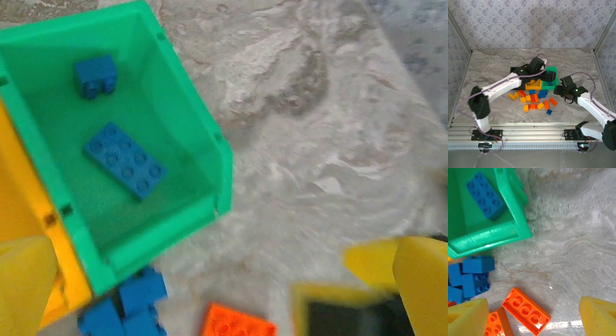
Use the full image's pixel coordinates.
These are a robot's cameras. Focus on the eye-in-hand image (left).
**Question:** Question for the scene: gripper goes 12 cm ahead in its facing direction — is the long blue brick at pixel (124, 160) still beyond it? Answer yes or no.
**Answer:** yes

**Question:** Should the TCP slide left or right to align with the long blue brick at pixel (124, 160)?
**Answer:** Pretty sure it's left.

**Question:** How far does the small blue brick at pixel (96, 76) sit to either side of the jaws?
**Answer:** Maybe 10.4 cm left.

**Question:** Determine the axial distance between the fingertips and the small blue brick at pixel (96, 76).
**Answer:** Still 19.8 cm.

